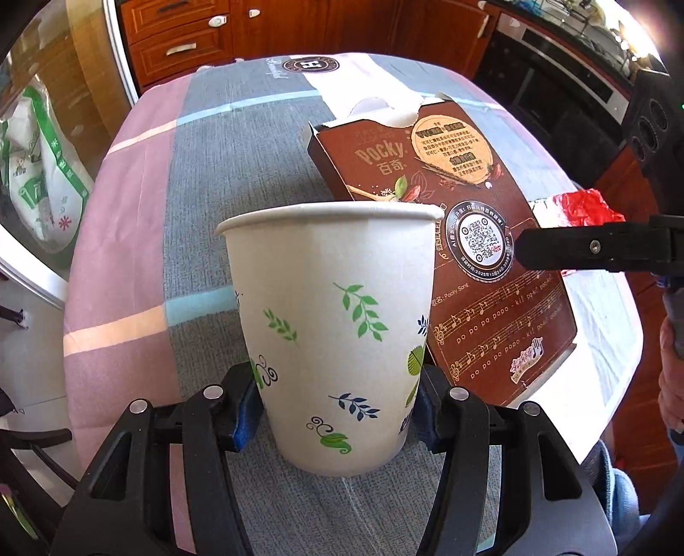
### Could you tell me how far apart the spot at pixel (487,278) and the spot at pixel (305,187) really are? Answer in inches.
5.1 in

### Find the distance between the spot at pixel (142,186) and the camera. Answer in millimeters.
166 mm

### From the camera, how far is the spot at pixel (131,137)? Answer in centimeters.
19.7 cm

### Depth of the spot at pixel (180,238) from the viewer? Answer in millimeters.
149 mm

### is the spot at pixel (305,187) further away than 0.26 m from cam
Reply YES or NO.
NO

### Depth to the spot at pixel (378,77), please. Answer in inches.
11.3 in

